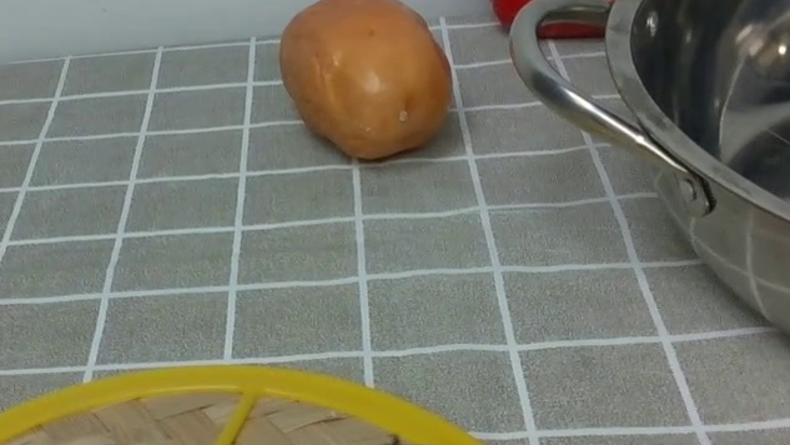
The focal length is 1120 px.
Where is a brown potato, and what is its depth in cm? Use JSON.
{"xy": [363, 64], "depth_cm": 42.8}
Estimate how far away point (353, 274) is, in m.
0.396
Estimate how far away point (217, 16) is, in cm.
57.0
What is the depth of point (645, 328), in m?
0.354
